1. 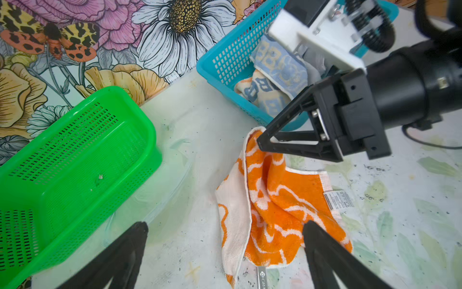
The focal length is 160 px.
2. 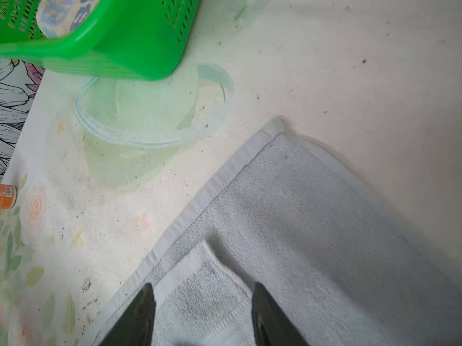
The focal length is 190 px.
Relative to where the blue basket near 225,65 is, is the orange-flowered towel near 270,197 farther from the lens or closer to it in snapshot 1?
closer
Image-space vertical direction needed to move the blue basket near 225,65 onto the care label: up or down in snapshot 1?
down
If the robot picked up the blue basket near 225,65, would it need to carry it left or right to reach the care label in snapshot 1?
right
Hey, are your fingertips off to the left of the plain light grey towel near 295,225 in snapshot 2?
yes
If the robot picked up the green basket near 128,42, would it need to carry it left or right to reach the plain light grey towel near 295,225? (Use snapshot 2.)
right
